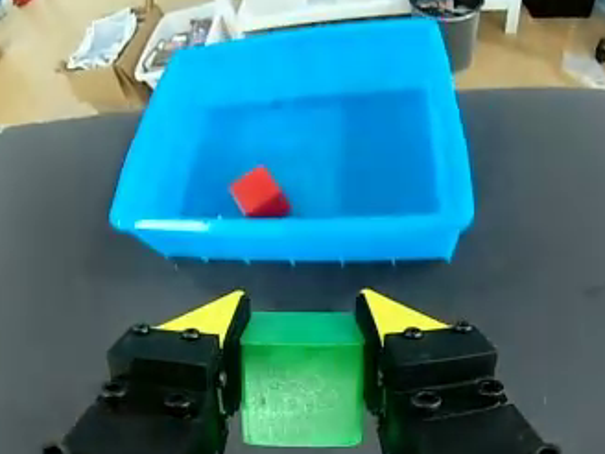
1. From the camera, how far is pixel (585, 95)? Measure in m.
0.26 m from the camera.
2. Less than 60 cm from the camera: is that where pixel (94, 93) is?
no
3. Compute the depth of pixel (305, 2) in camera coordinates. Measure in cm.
It's about 126 cm away.
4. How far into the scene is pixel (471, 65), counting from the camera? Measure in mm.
About 1178 mm.
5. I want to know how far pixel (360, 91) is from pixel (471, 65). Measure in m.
~1.10 m
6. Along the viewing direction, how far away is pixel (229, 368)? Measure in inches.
I'd say 4 in.
